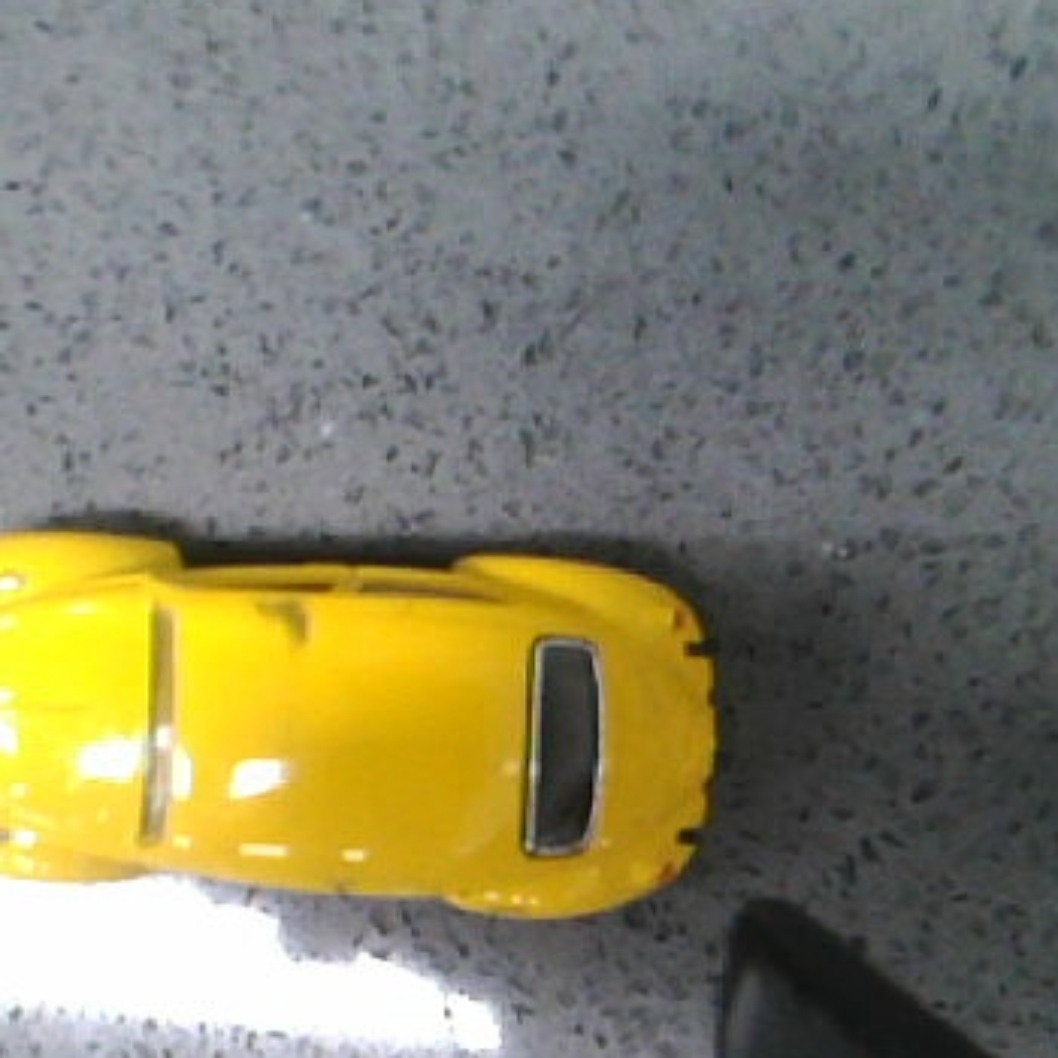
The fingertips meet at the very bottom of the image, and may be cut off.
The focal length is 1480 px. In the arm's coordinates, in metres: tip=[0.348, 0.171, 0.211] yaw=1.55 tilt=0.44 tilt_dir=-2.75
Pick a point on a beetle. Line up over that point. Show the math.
Beetle: pixel (324, 763)
Going straight down, the gripper lands at: (467, 907)
Gap right in the picture ≈ -0.016 m
Gap up in the picture ≈ 0.019 m
Picture right, in the arm's axes = (cos(yaw), sin(yaw)) = (cos(1.55), sin(1.55)) = (0.021, 1.000)
Picture up, in the arm's axes = (-sin(yaw), cos(yaw)) = (-1.000, 0.021)
Move = gap right * picture right + gap up * picture up = -0.016 * (0.021, 1.000) + 0.019 * (-1.000, 0.021) = (-0.019, -0.016) m
Goal = tip + move = (0.348, 0.171) + (-0.019, -0.016) = (0.329, 0.155) m
Length of the move = sqrt((-0.019)^2 + (-0.016)^2) = 0.025 m
Lined up to begin with (within 0.02 m)? 0.025 >= 0.02, so no
